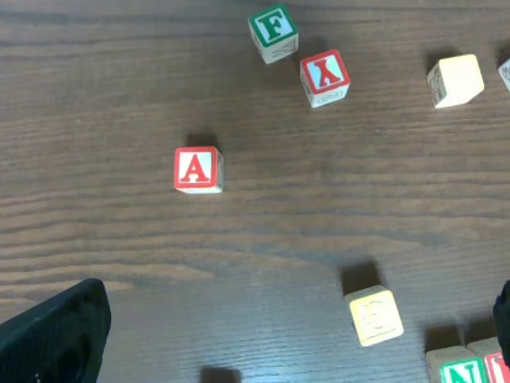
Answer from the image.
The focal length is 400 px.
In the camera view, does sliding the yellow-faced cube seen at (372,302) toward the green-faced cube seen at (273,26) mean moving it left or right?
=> left
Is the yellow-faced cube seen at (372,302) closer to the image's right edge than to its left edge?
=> yes
